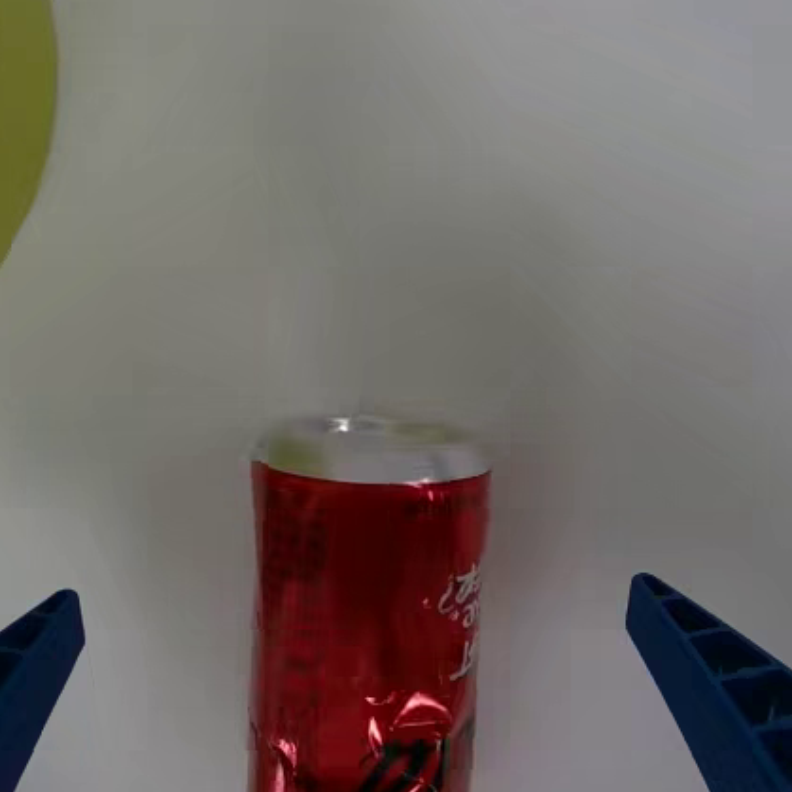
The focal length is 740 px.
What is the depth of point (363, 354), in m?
0.190
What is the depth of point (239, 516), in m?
0.201
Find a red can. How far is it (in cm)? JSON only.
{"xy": [365, 698], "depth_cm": 14.6}
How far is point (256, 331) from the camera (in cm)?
19.5
